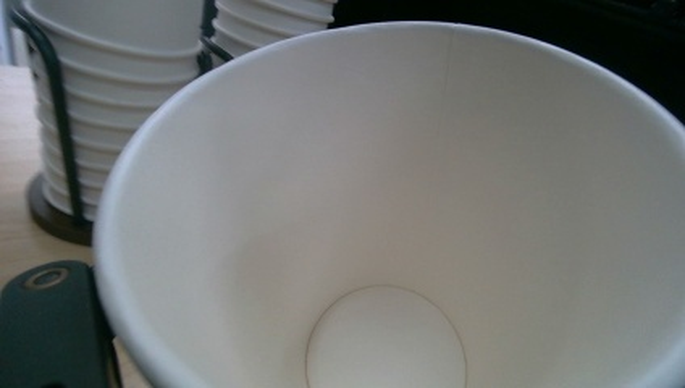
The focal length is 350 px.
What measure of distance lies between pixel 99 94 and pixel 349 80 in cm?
16.0

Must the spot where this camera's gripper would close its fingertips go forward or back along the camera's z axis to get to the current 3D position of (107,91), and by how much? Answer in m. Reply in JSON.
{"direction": "forward", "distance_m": 0.077}

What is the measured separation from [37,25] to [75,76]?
0.027 metres

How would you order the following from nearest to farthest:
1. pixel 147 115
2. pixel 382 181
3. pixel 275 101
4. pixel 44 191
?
1. pixel 275 101
2. pixel 382 181
3. pixel 147 115
4. pixel 44 191

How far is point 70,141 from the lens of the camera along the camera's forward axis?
0.197 metres

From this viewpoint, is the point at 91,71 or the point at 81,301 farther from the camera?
the point at 91,71

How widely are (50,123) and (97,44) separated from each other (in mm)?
62

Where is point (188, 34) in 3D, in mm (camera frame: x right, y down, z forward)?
(-90, -94, 206)

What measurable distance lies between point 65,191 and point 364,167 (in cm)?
21.0

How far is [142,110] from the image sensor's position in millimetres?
204

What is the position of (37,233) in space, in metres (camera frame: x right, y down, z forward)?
(-0.198, 0.026, 0.226)

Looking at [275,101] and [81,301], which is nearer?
[81,301]

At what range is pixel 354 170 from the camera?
122 millimetres

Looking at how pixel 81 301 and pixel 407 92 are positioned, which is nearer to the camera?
pixel 81 301

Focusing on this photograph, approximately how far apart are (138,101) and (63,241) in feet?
0.366

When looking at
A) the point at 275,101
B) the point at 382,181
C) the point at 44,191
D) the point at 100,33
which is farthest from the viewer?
the point at 44,191

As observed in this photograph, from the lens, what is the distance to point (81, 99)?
189mm

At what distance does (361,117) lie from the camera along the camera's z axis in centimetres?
11.0

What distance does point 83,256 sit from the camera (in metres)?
0.224

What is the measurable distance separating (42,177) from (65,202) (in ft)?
0.146

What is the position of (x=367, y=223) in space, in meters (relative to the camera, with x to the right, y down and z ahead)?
(0.011, 0.012, 0.137)

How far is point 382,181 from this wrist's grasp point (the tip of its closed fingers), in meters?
0.018

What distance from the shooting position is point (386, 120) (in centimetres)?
11.2

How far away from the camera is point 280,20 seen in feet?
0.781

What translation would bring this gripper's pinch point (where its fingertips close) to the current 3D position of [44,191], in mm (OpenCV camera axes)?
(-215, -8, 126)

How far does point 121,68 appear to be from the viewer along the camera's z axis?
186 mm
